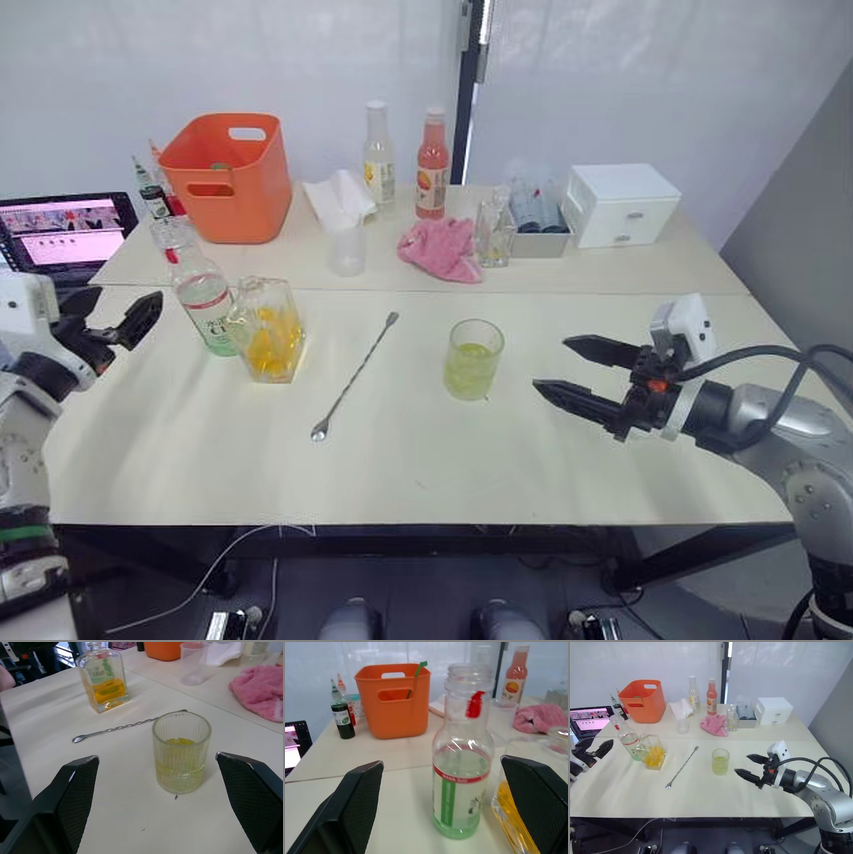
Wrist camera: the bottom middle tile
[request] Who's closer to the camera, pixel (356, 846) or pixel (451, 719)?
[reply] pixel (356, 846)
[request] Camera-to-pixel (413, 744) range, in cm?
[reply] 41.0 cm
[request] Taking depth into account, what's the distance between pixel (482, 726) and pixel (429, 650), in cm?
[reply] 66.8 cm
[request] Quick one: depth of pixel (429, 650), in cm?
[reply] 71.0 cm
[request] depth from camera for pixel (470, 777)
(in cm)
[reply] 16.3 cm
